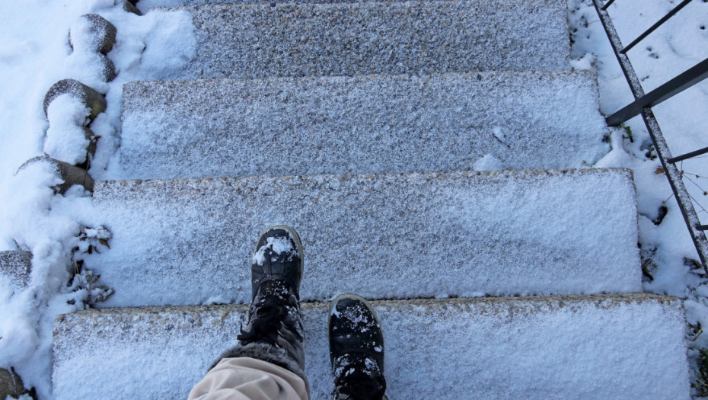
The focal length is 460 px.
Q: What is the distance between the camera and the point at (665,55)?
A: ~1232 mm
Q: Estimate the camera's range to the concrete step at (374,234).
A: ~987 mm
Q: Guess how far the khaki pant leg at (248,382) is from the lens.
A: ~755 mm
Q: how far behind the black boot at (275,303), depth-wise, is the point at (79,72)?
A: ~276 mm
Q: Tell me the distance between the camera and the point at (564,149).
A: ~1116 mm
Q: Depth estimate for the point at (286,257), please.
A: ~952 mm
